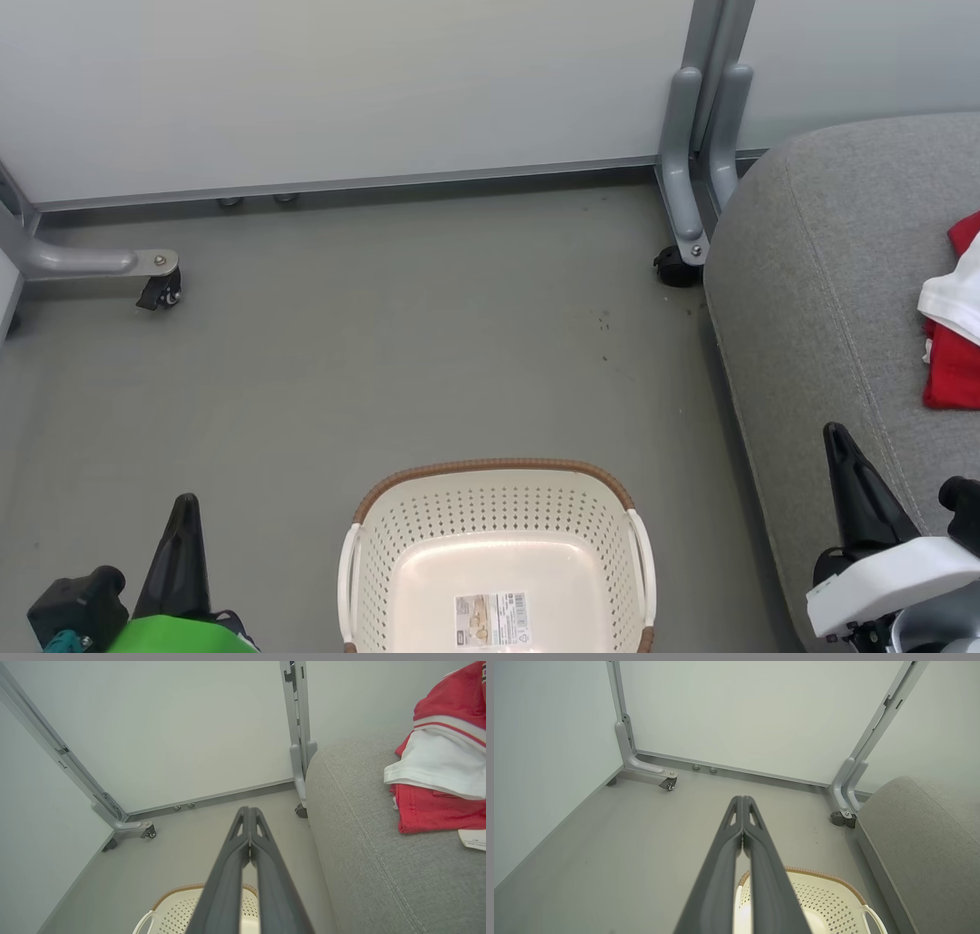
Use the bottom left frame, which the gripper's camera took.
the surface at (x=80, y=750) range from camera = 32.1 in.
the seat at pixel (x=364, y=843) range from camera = 10.5 in.
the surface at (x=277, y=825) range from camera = 30.2 in.
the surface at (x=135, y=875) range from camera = 30.5 in.
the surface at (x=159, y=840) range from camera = 35.6 in.
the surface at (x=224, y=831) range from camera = 32.5 in.
